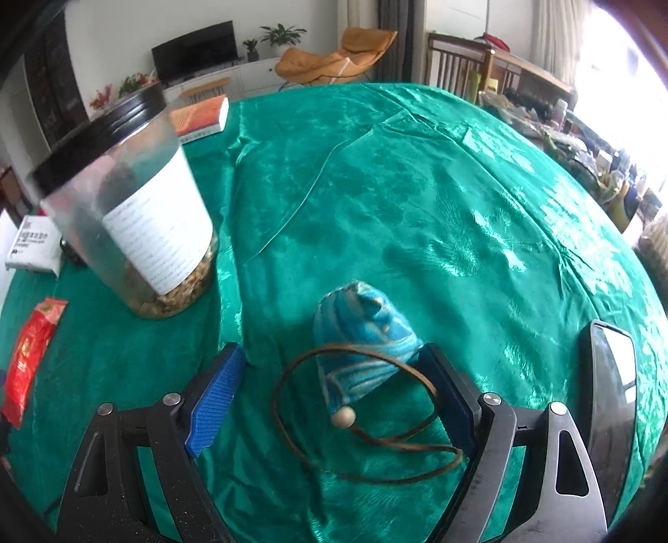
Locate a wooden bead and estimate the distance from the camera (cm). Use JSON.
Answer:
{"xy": [342, 416], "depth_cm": 8.7}

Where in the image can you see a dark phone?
(611, 401)

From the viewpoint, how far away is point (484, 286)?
0.134m

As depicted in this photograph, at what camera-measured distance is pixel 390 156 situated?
0.220m

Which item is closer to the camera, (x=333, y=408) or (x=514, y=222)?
(x=333, y=408)

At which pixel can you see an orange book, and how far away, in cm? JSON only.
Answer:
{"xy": [200, 117], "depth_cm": 28.9}

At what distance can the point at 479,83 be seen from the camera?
3.813ft

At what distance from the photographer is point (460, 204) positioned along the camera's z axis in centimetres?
17.7

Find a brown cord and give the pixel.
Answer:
(387, 442)

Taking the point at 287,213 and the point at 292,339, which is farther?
the point at 287,213

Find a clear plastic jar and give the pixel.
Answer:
(129, 213)

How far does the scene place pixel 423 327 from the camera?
0.123 m

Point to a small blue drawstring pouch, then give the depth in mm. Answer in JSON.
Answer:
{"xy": [365, 341], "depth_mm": 86}

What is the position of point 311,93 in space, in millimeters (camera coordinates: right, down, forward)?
(-35, -324, 372)

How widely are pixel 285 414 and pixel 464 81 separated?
7.126 feet

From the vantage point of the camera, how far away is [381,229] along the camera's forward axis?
16.3 centimetres

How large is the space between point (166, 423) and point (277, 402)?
55mm

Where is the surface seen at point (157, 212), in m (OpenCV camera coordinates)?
(-0.076, -0.028, 0.091)

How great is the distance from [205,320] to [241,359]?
0.037m

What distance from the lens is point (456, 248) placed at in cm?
15.1

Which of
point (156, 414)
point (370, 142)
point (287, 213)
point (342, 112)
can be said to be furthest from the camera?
point (342, 112)

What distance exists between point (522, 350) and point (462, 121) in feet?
1.118

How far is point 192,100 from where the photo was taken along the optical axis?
1.820 meters
